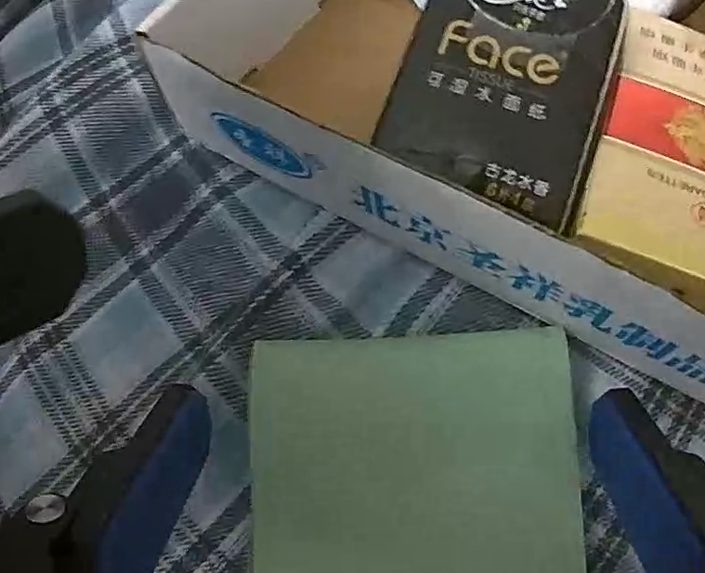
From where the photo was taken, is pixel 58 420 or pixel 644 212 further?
pixel 58 420

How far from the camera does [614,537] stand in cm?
10.8

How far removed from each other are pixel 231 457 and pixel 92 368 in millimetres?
46

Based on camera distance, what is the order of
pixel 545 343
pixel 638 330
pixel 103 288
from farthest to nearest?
pixel 103 288, pixel 545 343, pixel 638 330

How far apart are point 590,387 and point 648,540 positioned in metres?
0.048

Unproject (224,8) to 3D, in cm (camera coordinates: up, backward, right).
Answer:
(7.6, -14.3, -3.7)

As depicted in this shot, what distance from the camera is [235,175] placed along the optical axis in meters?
0.157

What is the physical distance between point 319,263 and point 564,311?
2.37 inches

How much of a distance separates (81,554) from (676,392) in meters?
0.127

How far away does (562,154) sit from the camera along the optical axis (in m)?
0.116

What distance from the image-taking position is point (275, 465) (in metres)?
0.118

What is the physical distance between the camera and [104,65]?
161mm

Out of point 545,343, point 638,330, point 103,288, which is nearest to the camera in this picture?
point 638,330

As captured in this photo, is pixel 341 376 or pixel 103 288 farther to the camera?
pixel 103 288

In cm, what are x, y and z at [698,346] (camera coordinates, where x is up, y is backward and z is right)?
(-1.3, -9.3, 6.5)

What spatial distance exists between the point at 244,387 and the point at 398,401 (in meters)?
0.037

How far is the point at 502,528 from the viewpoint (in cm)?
10.8

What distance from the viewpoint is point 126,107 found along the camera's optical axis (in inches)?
6.43

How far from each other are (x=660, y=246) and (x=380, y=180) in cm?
6.1

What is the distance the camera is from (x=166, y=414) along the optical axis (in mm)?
103

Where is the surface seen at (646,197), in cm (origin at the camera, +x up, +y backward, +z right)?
(1.9, -11.3, 6.5)

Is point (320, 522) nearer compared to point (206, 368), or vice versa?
point (320, 522)

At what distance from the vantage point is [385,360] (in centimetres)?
12.5
